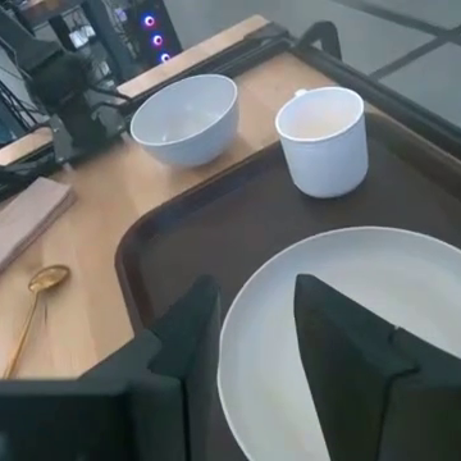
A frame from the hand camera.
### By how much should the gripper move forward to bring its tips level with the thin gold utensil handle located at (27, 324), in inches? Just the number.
12

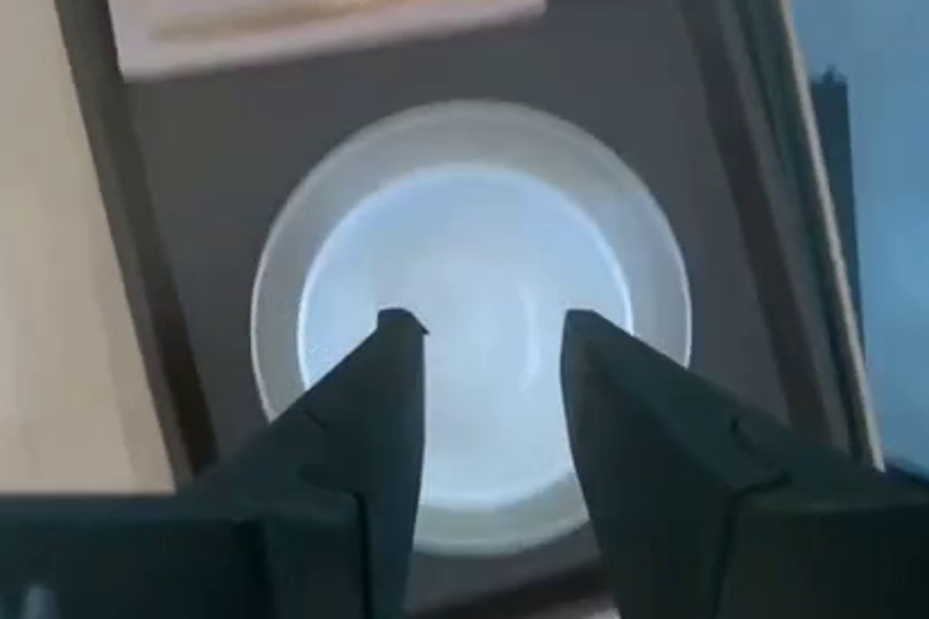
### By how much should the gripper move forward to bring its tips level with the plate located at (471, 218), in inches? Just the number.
10

